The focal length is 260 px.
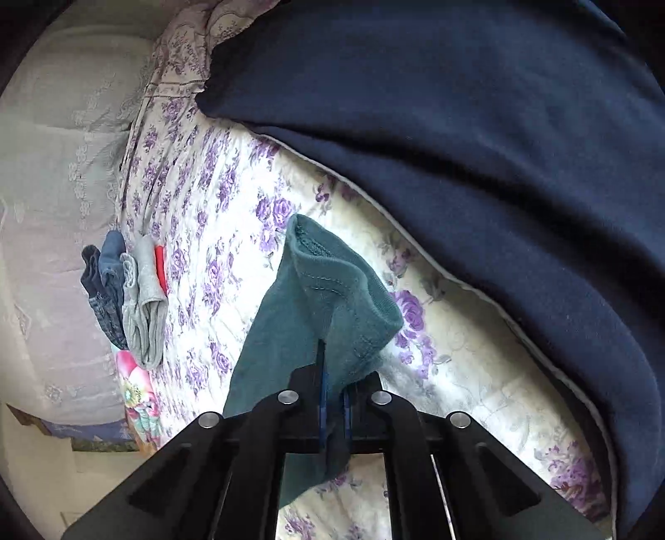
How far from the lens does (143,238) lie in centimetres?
42.9

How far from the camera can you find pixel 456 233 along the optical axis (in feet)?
0.227

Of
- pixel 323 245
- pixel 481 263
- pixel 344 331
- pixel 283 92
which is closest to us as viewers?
pixel 481 263

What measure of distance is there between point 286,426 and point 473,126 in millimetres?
117

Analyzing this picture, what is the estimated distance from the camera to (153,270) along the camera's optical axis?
388 mm

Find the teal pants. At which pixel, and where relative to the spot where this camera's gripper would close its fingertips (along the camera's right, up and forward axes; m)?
(332,286), offset (-0.002, 0.035, -0.021)

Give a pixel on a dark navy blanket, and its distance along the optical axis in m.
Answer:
[477, 124], 0.067 m

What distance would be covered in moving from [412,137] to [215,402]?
0.300m

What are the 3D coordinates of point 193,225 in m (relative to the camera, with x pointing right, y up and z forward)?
(-0.186, 0.076, 0.296)

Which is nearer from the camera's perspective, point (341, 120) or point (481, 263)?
point (481, 263)

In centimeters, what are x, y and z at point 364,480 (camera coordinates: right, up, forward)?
(1.6, -10.7, 10.6)

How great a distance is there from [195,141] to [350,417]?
47.6cm

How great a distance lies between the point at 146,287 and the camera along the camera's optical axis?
358 millimetres

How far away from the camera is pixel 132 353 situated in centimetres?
40.1

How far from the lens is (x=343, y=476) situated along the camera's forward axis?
0.115 m

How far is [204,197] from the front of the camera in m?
0.274

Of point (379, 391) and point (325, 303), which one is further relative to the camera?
point (325, 303)

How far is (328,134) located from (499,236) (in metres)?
0.094

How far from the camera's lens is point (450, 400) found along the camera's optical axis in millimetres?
79
